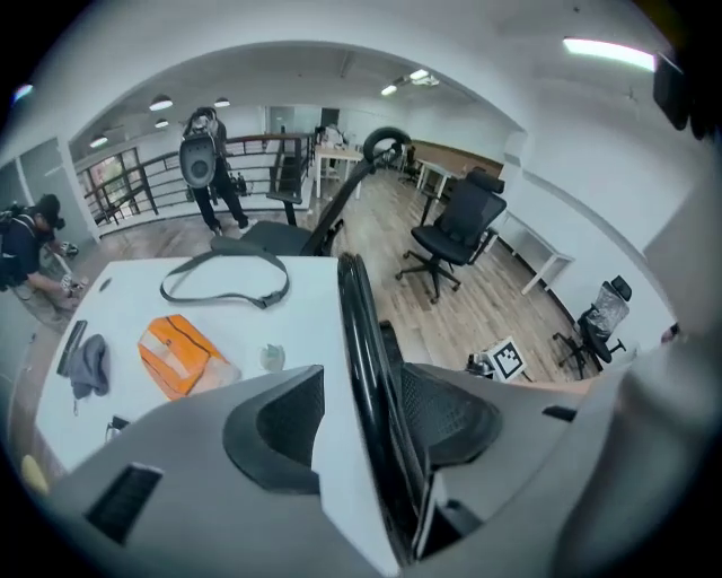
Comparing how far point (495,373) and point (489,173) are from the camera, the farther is point (489,173).
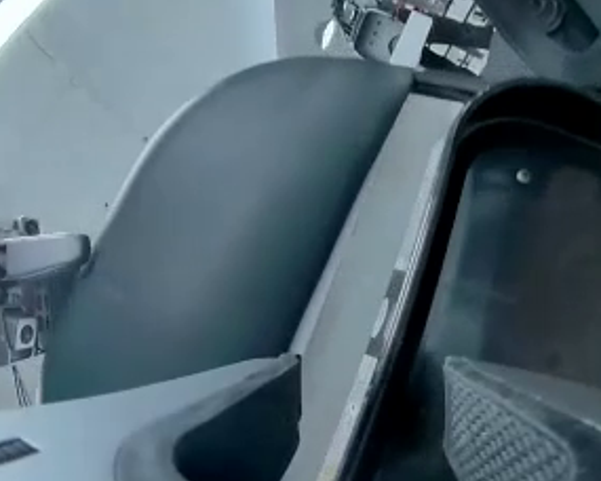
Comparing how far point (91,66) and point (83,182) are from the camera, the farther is point (83,182).
